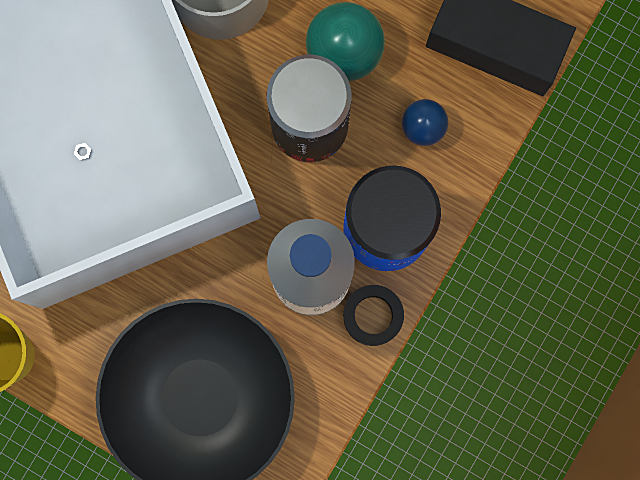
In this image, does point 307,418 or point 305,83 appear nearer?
point 305,83

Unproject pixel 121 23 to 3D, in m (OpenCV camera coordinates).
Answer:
(-0.172, -0.187, 1.198)

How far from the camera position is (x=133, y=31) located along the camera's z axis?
1.197m

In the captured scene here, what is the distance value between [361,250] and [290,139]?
10.4cm

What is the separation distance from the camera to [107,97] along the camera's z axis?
1.191 metres

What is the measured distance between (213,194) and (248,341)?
13.0cm

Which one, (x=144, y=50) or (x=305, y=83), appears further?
(x=144, y=50)

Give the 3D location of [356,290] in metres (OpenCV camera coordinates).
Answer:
(0.031, 0.042, 1.157)

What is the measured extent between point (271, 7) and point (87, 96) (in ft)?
0.580

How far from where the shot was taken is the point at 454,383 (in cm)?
210.7

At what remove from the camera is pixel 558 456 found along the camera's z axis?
209.5cm

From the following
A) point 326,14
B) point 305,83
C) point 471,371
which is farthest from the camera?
point 471,371

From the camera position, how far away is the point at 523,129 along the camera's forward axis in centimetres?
119.2

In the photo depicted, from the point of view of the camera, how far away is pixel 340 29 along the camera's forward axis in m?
1.133

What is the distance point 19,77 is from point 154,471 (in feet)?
1.170

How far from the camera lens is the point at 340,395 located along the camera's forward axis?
1.166m

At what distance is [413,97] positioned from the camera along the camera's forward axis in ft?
3.920
